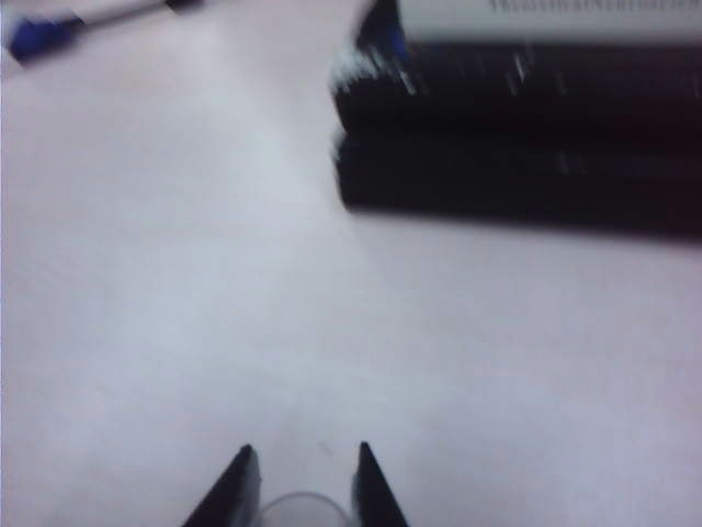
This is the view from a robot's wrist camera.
- camera range gap the spot at <595, 224> over the spot at <648, 467>: 41 mm
- range to the spot at <105, 392>: 159 mm
- camera-to-spot at <194, 299> distance: 177 mm
- the spot at <54, 495> observed depth: 140 mm
- the spot at <419, 343> distance to camera: 151 mm
